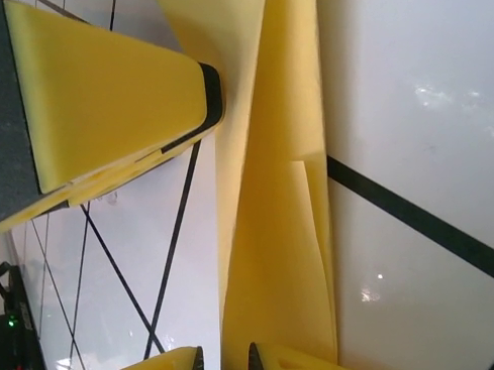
How far into the scene is the paper at pixel (x=280, y=225), counting from the camera? (Unit: cm) Number only.
9.5
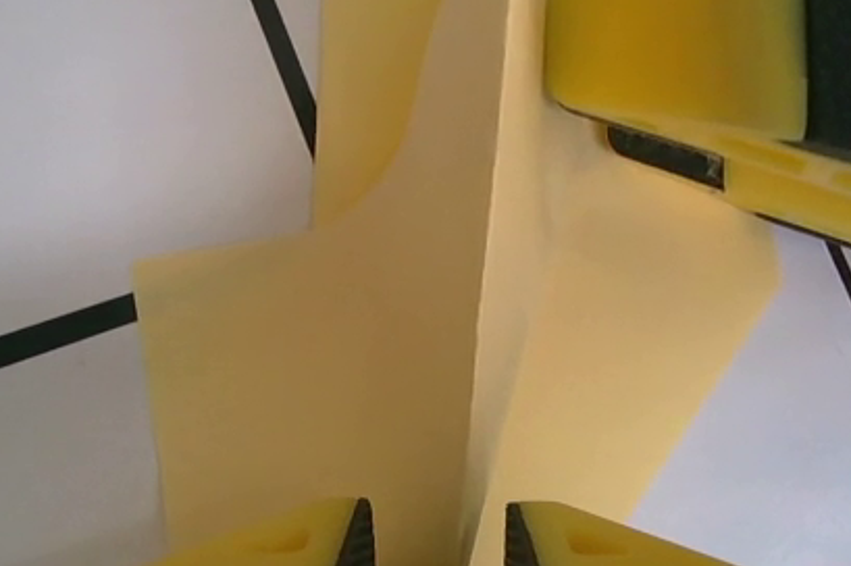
How far into the scene is the paper at pixel (x=394, y=361), counting from the camera? (Unit: cm) Number only.
12.3
